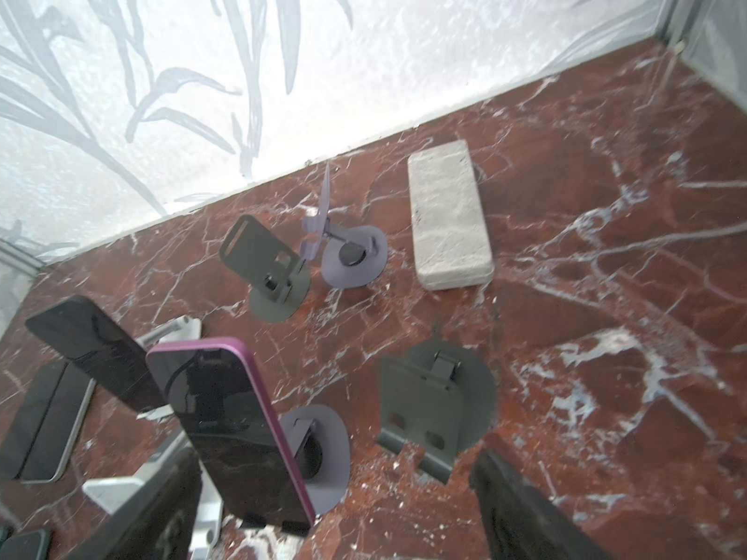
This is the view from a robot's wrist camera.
- the purple phone stand at pixel (355, 253) separation from fingertips (cm): 28.6
- gripper advance to level with the purple-cased phone at pixel (206, 374) (cm): 7.3
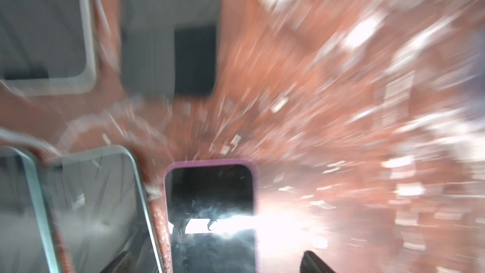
- the phone at pixel (210, 189) separation from fingertips (cm): 6.7
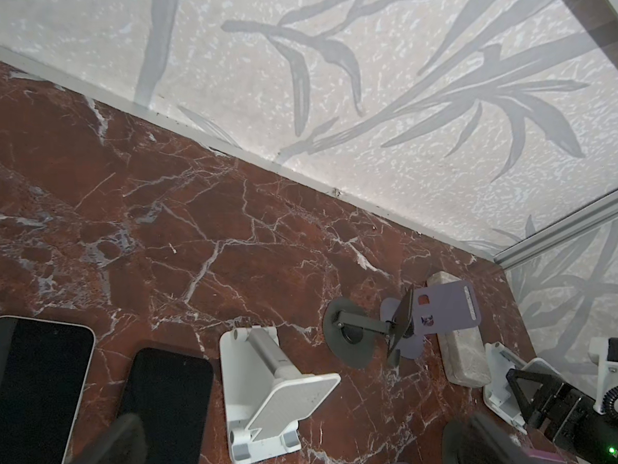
- the white stand at pixel (271, 396) separation from fingertips (cm): 17.2
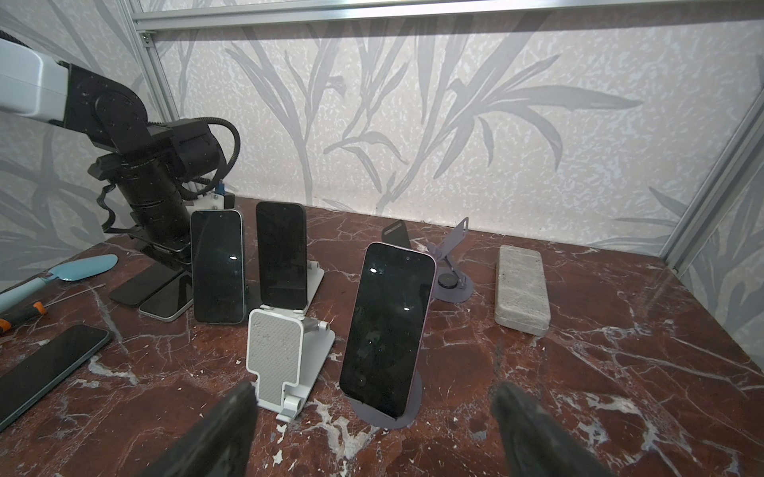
- the white stand at pixel (287, 336) separation from fingertips (cm): 20.5
